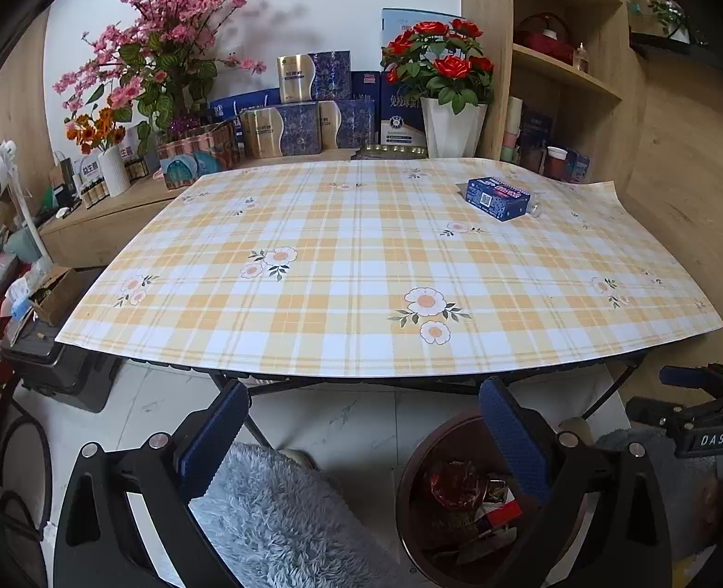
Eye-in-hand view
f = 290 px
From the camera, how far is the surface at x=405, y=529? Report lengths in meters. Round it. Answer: Approximately 0.23 m.
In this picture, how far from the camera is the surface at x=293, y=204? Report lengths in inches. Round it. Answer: Depth: 17 in.
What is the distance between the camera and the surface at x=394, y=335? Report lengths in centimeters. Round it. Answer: Somewhere near 24 cm.
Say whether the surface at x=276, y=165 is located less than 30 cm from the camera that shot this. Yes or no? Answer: no
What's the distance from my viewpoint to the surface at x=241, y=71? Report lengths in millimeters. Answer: Estimated at 743 mm.
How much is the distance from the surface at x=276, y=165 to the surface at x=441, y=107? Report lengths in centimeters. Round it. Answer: About 42 cm, straight-line.
